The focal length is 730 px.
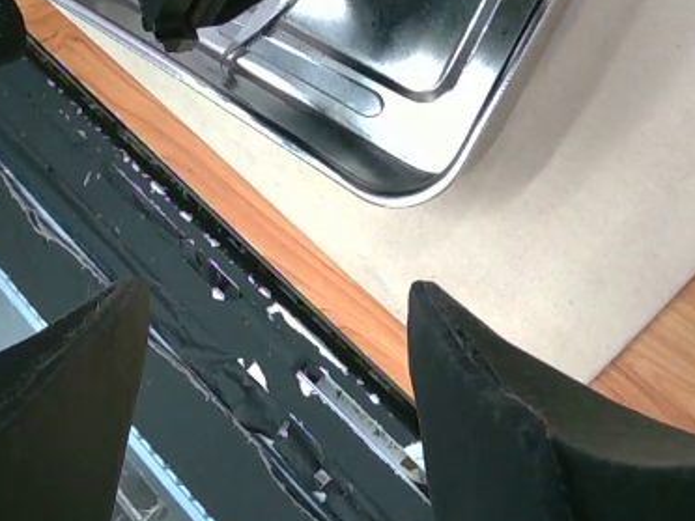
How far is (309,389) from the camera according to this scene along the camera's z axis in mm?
343

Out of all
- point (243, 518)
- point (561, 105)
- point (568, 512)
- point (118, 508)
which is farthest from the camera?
point (118, 508)

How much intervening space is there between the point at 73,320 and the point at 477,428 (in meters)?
0.065

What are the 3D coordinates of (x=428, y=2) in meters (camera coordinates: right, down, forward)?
(0.032, -0.103, 0.285)

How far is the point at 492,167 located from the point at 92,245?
0.228 metres

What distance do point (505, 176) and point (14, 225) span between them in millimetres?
296

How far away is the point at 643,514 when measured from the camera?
0.051m

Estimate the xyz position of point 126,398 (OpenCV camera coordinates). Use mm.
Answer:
(-40, 25, 132)

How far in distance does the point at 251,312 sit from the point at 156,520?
136mm

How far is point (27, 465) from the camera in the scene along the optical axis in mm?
86

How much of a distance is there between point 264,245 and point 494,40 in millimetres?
140

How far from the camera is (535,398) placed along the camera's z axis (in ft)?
0.292

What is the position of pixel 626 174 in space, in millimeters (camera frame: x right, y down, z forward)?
(99, -31, 262)

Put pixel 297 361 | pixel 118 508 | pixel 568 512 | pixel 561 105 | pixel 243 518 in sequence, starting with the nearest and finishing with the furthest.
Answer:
pixel 568 512, pixel 561 105, pixel 297 361, pixel 243 518, pixel 118 508

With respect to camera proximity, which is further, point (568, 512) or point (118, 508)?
point (118, 508)

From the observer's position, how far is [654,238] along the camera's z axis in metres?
0.261

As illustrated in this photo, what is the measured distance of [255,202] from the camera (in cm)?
34.1

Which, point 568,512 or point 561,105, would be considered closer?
point 568,512

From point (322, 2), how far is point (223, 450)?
222 millimetres

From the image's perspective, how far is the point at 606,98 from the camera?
261 millimetres

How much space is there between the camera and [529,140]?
275 mm

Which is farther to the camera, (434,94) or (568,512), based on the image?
(434,94)

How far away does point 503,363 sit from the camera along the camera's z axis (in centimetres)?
10.1
